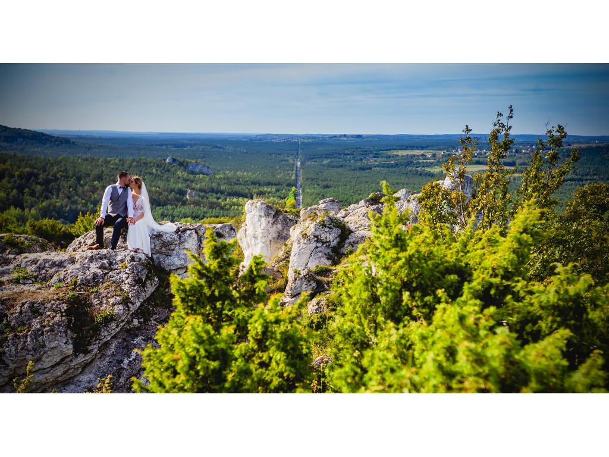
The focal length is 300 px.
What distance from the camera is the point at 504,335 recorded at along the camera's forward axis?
13.7 ft

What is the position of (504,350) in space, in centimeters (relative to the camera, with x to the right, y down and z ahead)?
(273, 166, 416)

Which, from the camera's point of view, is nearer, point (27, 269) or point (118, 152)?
point (27, 269)

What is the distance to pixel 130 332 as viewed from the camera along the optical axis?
348 inches

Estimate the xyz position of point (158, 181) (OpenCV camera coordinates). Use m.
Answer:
(-27.52, -8.80, 57.38)

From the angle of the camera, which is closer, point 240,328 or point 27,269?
point 240,328

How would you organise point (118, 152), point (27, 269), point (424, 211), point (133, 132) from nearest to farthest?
point (27, 269), point (424, 211), point (133, 132), point (118, 152)

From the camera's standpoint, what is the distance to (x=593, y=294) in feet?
18.8

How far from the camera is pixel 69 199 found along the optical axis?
17.3 meters

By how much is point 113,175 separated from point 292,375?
34.4 meters

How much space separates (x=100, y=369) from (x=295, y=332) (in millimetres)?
6249

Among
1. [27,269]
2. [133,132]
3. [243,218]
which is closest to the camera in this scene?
[27,269]

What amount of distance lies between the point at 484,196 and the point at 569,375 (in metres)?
8.14

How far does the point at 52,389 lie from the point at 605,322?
12.3 m

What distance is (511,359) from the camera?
14.0 feet

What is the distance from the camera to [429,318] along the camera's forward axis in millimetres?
5867

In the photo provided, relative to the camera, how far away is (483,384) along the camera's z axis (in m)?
4.04

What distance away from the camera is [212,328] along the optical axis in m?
5.67

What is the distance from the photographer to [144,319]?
9.21 m

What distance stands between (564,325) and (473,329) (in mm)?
2517

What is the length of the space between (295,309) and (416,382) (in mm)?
2354

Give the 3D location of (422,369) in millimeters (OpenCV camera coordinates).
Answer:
(1710, 2046, 4410)

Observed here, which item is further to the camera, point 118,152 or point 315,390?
point 118,152
